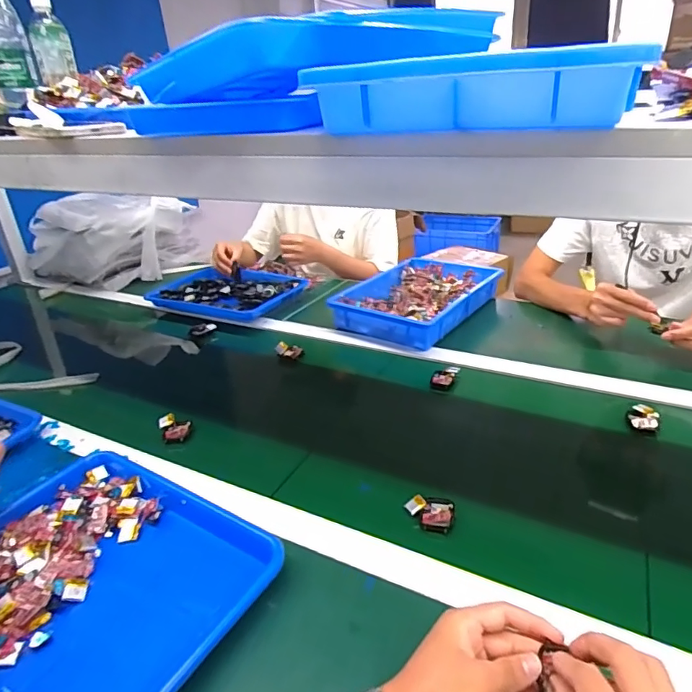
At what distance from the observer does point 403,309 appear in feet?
3.200

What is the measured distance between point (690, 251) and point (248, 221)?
3.829 feet

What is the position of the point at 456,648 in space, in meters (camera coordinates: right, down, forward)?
(0.081, 0.217, 0.368)

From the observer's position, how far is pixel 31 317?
143.6cm

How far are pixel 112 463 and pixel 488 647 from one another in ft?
1.611

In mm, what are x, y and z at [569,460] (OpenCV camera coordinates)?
(554, 279, 1211)

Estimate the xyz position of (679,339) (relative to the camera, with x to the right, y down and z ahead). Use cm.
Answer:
(53.5, -1.2, 76.6)

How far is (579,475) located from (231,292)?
0.935 metres

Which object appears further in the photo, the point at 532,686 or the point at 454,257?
the point at 454,257

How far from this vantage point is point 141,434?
1402 millimetres

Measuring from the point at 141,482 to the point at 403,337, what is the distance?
497mm

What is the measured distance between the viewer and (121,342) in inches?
53.11

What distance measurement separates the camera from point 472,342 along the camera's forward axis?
3.320ft

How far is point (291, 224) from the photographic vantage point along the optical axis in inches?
54.21

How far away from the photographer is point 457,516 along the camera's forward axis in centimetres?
55.9

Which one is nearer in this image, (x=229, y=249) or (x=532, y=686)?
(x=532, y=686)

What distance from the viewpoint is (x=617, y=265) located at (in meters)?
1.005

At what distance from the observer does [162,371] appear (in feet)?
4.603

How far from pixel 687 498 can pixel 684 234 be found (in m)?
0.535

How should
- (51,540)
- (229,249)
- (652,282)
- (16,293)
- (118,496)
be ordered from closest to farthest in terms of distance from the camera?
(51,540), (118,496), (652,282), (229,249), (16,293)

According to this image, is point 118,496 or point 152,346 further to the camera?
point 152,346

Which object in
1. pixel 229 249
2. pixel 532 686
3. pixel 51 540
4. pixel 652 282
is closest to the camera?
pixel 532 686

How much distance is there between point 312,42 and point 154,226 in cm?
101.1
